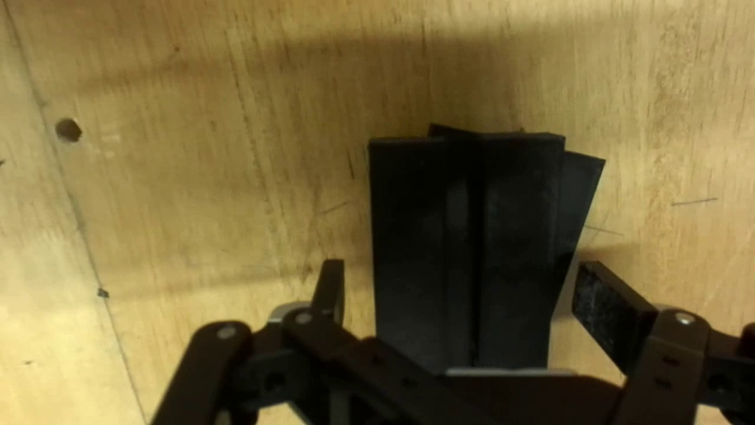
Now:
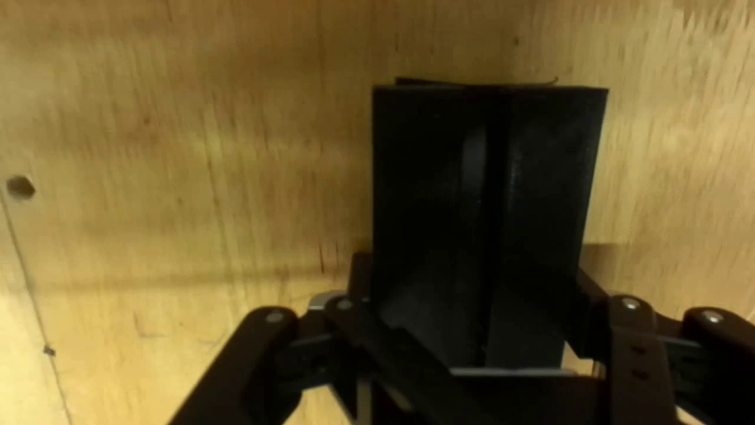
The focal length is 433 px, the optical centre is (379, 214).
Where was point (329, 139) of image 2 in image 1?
[344, 44]
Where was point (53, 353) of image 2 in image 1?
[106, 295]
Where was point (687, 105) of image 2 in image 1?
out of view
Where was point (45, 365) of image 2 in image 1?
[100, 309]
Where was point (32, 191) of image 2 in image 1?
[79, 133]
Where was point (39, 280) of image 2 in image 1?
[89, 220]
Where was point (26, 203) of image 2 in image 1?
[74, 145]
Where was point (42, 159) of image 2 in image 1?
[86, 98]
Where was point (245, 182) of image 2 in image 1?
[271, 97]
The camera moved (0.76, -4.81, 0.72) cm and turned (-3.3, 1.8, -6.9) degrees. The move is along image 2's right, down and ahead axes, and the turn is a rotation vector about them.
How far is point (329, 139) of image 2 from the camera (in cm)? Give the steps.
Match in image 1: (344, 44)
Lens distortion: small
Without the rotation = (344, 44) rotated by (3.3, -1.8, 6.9) degrees = (352, 10)
Disparity in y = 10 - 139 = -129 px
Pixels from centre = 10 - 214 = -204 px
Depth = (focal length · move down - pixels from centre · move ahead) / disparity = (433 · (-4.81) - (-204) · 0.72) / (-129) = (-2082.73 - (-146.88)) / (-129) = -1935.85 / (-129) = 15.0 cm
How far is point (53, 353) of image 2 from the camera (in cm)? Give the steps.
Match in image 1: (106, 295)
Lens distortion: small
Without the rotation = (106, 295) rotated by (3.3, -1.8, 6.9) degrees = (82, 236)
Disparity in y = 236 - 353 = -117 px
Pixels from centre = 236 - 214 = 22 px
Depth = (focal length · move down - pixels from centre · move ahead) / disparity = (433 · (-4.81) - 22 · 0.72) / (-117) = (-2082.73 - 15.84) / (-117) = -2098.57 / (-117) = 17.9 cm
